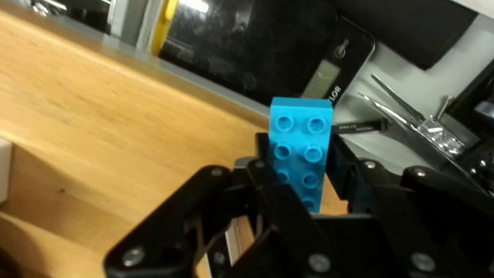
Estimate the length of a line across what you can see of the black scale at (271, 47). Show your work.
True size ~ 24.0 cm
Edge pixels: (160, 52), (371, 52)
Size in the image = 371 - 160 = 211 px
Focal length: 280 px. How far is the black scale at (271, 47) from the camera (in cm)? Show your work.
Depth = focal length * true size / size in the image = 280 * 24.0 / 211 = 31.8 cm
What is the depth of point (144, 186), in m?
0.237
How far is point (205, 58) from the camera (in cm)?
32.9
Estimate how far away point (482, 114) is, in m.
0.295
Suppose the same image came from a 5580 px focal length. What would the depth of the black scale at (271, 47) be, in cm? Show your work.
Depth = focal length * true size / size in the image = 5580 * 24.0 / 211 = 634.7 cm
